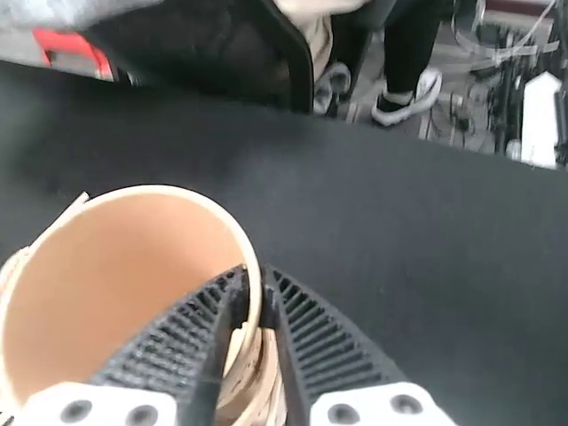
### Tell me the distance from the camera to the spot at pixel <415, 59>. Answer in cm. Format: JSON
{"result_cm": 78.4}

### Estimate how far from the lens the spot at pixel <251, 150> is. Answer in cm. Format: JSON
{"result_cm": 40.3}

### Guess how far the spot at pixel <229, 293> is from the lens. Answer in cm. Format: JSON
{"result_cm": 11.5}

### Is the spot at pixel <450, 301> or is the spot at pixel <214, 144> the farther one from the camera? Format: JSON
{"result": "spot at pixel <214, 144>"}

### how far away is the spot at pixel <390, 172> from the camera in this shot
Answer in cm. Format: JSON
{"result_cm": 38.0}

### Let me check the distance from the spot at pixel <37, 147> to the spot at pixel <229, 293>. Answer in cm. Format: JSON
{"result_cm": 40.0}

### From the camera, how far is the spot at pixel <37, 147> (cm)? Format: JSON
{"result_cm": 42.4}

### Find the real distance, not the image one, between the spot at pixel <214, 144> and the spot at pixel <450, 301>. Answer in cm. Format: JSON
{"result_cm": 26.1}

